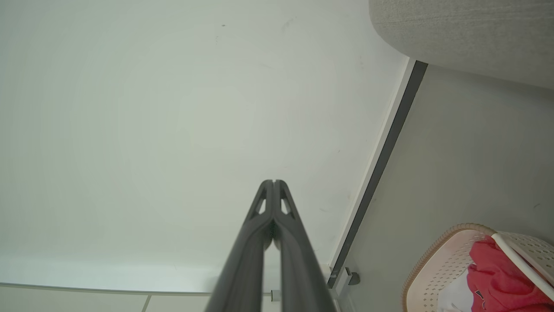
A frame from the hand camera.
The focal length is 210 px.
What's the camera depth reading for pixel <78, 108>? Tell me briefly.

Along the camera's viewing axis, pixel <78, 108> is 0.619 meters out.

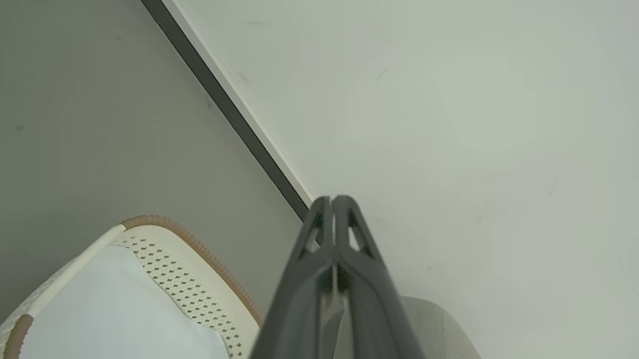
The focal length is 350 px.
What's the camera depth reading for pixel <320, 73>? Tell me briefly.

Along the camera's viewing axis, pixel <320, 73> is 0.716 meters out.

